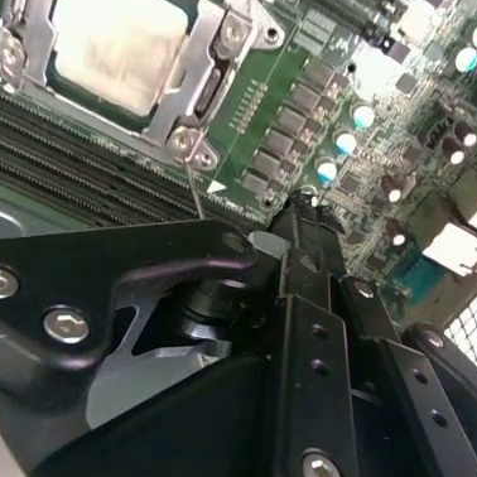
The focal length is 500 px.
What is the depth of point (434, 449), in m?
0.074
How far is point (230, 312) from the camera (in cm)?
11.1
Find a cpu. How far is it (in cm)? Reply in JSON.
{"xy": [128, 37], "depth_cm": 17.8}
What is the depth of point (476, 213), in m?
0.190
